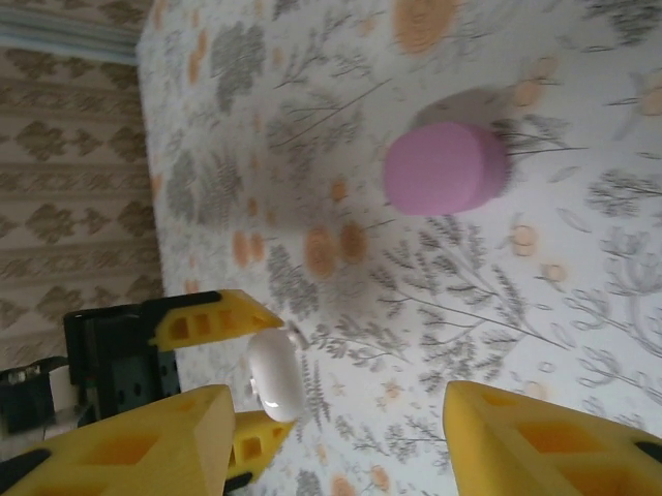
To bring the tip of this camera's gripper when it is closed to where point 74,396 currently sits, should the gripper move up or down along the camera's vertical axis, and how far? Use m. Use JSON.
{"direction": "down", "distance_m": 0.035}

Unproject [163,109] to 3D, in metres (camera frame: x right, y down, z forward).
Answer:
(-0.256, -0.209, 0.605)

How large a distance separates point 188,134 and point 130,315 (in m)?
0.384

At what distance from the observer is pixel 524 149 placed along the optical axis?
17.1cm

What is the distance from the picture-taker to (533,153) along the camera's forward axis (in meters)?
0.168

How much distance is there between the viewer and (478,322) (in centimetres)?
19.9

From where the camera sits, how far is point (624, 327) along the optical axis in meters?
0.148

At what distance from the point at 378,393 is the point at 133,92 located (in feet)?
2.507

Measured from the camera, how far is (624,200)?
14.4cm

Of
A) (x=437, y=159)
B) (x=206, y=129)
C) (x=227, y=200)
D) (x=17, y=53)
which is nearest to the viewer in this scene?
(x=437, y=159)

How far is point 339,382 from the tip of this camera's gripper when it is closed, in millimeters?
219

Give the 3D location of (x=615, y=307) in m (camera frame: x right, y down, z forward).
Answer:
(0.105, 0.022, 0.149)

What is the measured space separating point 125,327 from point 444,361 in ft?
0.535

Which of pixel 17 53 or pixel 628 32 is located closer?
pixel 628 32

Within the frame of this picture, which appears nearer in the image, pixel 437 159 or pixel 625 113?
pixel 625 113

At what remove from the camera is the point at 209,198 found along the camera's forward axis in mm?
486

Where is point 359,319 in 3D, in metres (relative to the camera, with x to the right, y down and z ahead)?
(0.017, 0.049, 0.274)

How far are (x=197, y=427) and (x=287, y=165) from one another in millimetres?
278

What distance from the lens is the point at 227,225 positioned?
44.8 cm

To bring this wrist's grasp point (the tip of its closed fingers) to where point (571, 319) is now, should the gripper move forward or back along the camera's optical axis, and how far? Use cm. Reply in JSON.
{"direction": "forward", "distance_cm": 6.9}

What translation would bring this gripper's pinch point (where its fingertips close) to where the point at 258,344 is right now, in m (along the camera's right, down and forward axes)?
(-0.037, 0.010, 0.096)

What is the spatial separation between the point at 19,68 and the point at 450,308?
818 mm

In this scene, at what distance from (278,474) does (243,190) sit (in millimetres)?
290

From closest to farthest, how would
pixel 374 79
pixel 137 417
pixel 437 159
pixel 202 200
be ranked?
1. pixel 137 417
2. pixel 437 159
3. pixel 374 79
4. pixel 202 200

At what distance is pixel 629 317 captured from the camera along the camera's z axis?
5.75 inches

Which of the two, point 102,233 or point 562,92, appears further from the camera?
point 102,233

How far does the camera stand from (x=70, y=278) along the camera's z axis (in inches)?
27.47
